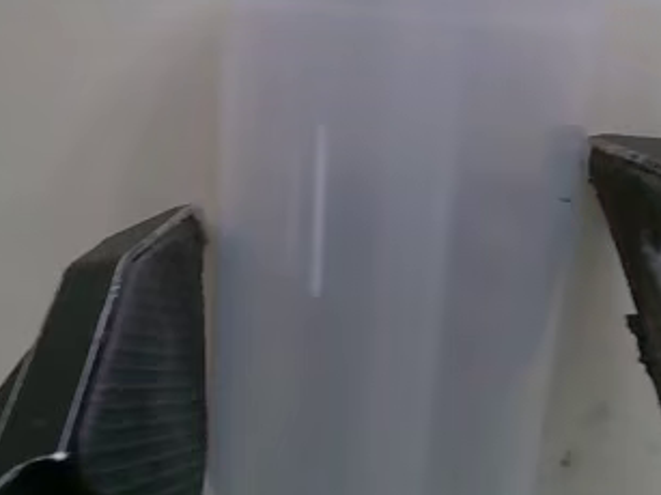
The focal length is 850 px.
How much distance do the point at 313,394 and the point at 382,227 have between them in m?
0.02

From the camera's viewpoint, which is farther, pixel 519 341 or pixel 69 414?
pixel 519 341

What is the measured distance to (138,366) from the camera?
76mm

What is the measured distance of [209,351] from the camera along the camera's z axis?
99mm

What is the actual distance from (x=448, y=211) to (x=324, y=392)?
0.02m

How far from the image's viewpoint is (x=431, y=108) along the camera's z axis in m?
0.09

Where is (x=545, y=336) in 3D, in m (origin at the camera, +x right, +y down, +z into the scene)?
(0.024, 0.010, 0.096)

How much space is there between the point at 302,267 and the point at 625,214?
0.03m

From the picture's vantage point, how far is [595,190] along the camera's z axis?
0.313 ft

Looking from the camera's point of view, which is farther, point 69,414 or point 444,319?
point 444,319

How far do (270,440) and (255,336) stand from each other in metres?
0.01

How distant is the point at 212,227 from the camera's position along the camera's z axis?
0.10 metres

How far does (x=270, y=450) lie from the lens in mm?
95

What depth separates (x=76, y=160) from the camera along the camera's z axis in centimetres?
10.2

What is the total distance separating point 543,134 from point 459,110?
0.035 feet

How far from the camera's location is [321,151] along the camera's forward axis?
87 millimetres

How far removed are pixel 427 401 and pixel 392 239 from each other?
1.8cm

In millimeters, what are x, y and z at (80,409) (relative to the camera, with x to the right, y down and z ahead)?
(-19, 13, 67)

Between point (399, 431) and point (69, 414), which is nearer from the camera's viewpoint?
point (69, 414)

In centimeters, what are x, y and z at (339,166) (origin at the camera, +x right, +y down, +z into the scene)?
(0.1, -0.8, 8.7)

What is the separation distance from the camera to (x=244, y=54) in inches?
3.47
